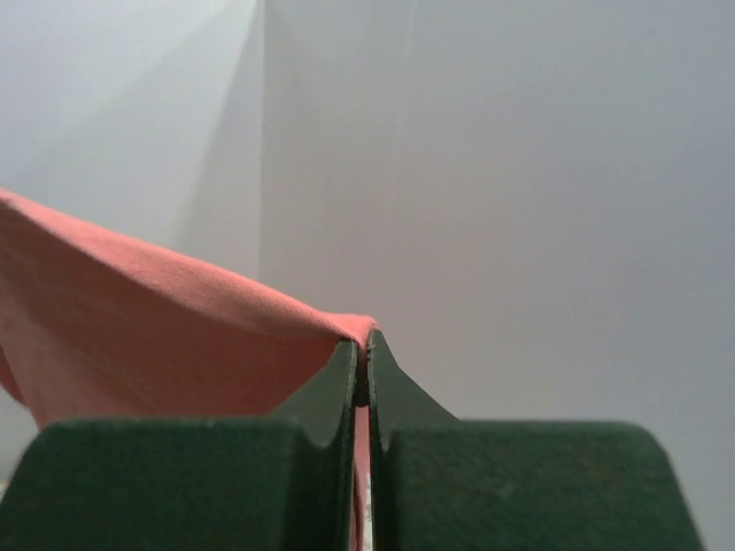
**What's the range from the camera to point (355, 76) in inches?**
37.0 in

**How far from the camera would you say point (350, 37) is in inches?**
36.3 in

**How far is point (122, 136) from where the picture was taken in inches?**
31.4 in

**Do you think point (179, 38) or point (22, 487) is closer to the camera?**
point (22, 487)

